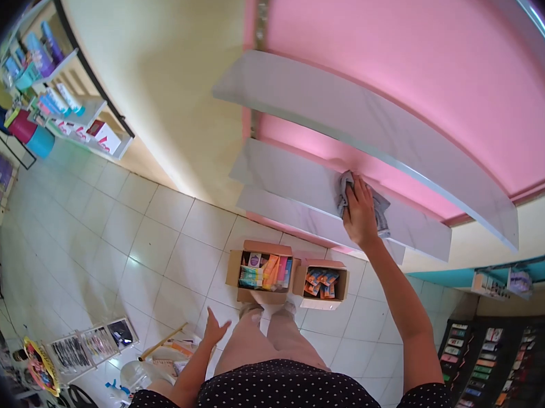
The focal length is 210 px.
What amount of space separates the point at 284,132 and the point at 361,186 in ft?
0.672

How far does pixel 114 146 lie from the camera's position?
63.2 cm

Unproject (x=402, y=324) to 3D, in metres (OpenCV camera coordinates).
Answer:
(0.219, 0.205, 0.266)

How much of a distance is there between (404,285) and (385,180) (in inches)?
10.05

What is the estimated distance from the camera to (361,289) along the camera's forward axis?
1222 millimetres

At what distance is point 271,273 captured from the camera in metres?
1.065

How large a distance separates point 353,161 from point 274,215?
31.7 cm

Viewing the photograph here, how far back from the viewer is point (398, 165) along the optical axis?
20.7 centimetres

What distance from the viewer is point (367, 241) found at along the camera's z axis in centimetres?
38.5

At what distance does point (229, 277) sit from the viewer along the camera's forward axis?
110.3 cm

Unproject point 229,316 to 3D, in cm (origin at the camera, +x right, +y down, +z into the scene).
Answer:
(-25.3, 64.4, 108.2)

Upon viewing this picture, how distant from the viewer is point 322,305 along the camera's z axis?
103.5 cm

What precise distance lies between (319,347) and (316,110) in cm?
139.3

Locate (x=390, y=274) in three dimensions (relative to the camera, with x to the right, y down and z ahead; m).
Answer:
(0.220, 0.132, 0.336)

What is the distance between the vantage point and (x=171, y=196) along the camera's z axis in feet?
4.128

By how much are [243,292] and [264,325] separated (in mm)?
216

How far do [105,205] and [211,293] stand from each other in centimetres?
99.7

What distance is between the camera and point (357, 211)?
401mm
